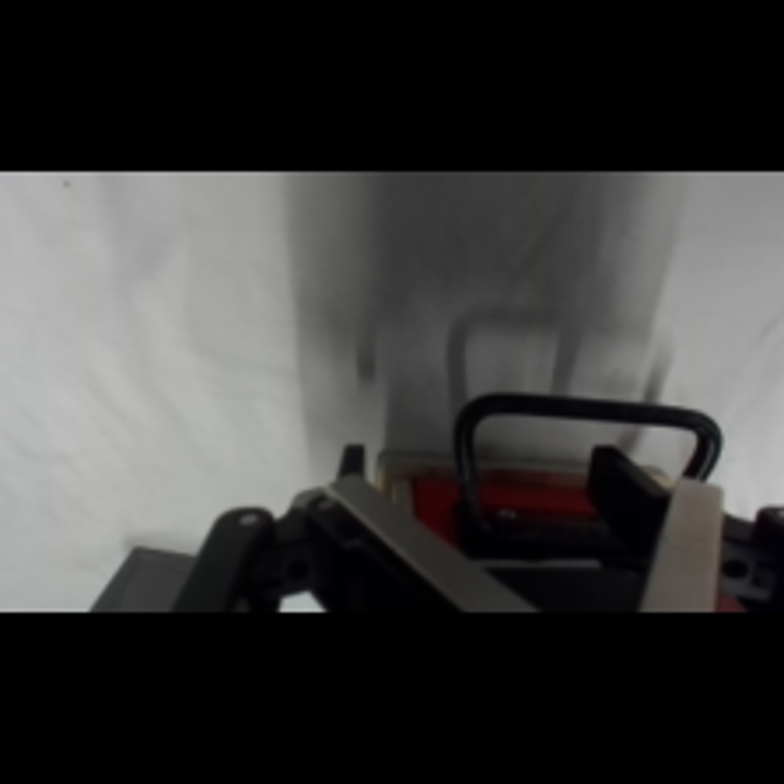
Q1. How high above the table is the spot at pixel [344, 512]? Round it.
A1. About 4 inches

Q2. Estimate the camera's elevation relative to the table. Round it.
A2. About 7 inches

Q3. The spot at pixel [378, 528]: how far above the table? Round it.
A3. About 4 inches

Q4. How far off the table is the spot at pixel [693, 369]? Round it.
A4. About 0 inches

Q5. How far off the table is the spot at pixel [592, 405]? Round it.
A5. About 2 inches

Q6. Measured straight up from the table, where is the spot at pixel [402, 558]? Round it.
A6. About 5 inches

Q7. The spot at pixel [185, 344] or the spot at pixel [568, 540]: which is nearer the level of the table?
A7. The spot at pixel [185, 344]

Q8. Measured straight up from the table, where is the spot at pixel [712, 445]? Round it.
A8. About 2 inches

